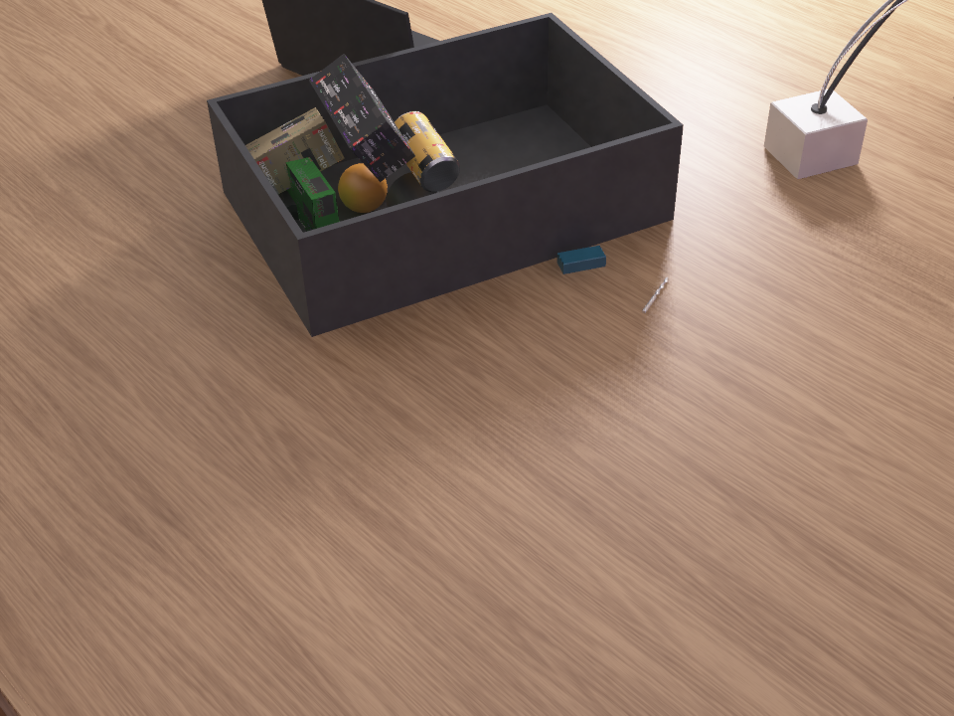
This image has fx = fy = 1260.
So how far away from us is the can near x=427, y=153 in this picture? Answer in a sentence.
Answer:
From the viewpoint of this photo, the can near x=427, y=153 is 1.87 m away.
Guess how far the box near x=362, y=118 is from the lens. Answer in a sentence.
Answer:
The image puts the box near x=362, y=118 at a depth of 1.82 m.
Any idea how far the box near x=362, y=118 is from the block near x=581, y=260? Answer in a sentence.
Answer:
The actual distance between the box near x=362, y=118 and the block near x=581, y=260 is close to 0.38 m.
Find the depth of the block near x=581, y=260. Answer in a sentence.
Answer:
From the viewpoint of this photo, the block near x=581, y=260 is 1.86 m away.
Depth-wise, the spot at pixel x=917, y=407 or the spot at pixel x=440, y=99: which comes first? Answer in a sentence.
Answer:
For the spot at pixel x=917, y=407 versus the spot at pixel x=440, y=99, closer to the camera is the spot at pixel x=917, y=407.
what depth is the spot at pixel x=520, y=91 at
Answer in a sentence.
Answer:
In this image, the depth of the spot at pixel x=520, y=91 is roughly 2.17 m.
